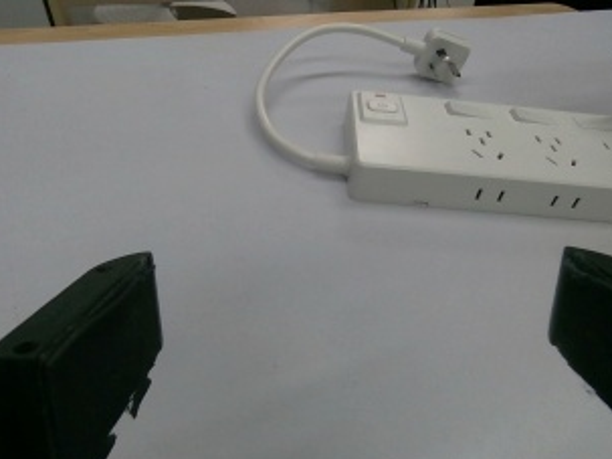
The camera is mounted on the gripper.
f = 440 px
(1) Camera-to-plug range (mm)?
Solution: 346 mm
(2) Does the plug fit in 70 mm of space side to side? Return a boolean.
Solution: true
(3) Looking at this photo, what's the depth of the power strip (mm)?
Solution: 245 mm
